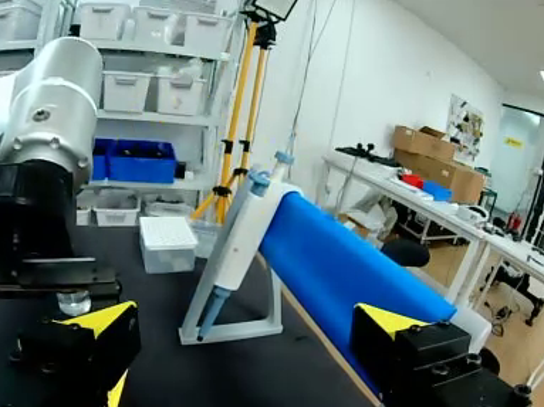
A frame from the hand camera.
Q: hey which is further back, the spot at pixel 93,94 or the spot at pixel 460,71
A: spot at pixel 460,71
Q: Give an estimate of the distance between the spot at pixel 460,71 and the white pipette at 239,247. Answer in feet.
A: 15.1
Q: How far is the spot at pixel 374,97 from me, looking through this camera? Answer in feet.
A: 9.5
